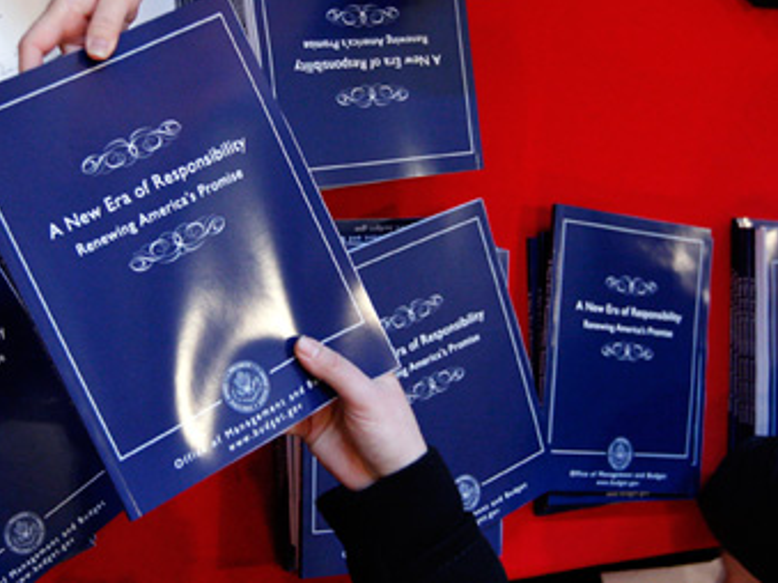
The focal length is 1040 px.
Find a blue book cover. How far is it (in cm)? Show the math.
Pixel: (164, 244)
Edges: (86, 56), (251, 446)
Apparent size = sqrt((251 - 86)^2 + (446 - 56)^2) = 423 px
Real size: about 26.2 cm
Depth = focal length * real size / apparent size = 1040 * 26.2 / 423 = 64.4 cm
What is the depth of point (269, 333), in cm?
67.0
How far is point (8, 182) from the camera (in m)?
0.610
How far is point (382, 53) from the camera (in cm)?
82.9
